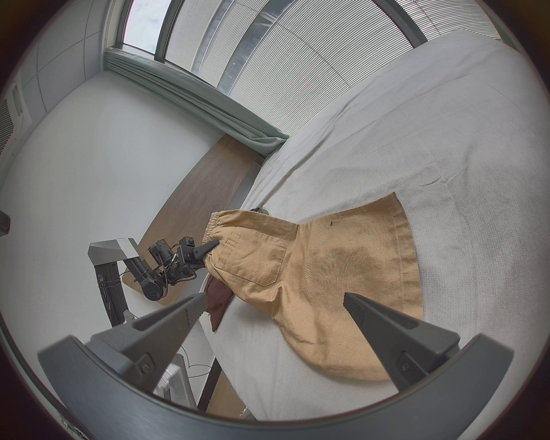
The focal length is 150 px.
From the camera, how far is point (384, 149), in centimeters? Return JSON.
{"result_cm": 26.1}

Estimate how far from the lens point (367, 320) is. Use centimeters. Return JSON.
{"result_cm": 6.4}

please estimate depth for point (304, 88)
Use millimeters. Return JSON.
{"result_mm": 859}

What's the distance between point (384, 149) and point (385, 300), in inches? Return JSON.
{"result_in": 11.8}

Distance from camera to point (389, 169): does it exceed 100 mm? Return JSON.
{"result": true}

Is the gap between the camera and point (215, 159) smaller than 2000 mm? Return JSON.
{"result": true}

